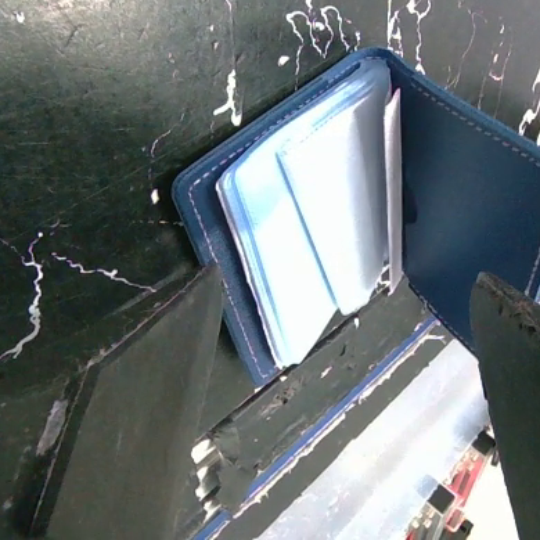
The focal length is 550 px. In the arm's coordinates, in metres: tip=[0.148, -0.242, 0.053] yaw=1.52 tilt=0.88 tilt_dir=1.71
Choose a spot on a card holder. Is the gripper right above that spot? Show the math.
Card holder: at (488, 197)
Where the gripper would land: (271, 233)
Gap right in the image ≈ 0.047 m
Gap up in the image ≈ 0.008 m
Image right, in the arm's axes = (cos(yaw), sin(yaw)) = (cos(1.52), sin(1.52)) = (0.051, 0.999)
Image up, in the arm's axes = (-sin(yaw), cos(yaw)) = (-0.999, 0.051)
Move = gap right · image right + gap up · image up = 0.047 · (0.051, 0.999) + 0.008 · (-0.999, 0.051) = (-0.006, 0.047) m
Target = tip + move = (0.148, -0.242) + (-0.006, 0.047) = (0.142, -0.195) m
Distance to move = √((-0.006)² + 0.047²) = 0.047 m
Lined up (within 0.02 m)? 0.047 ≥ 0.02, so no
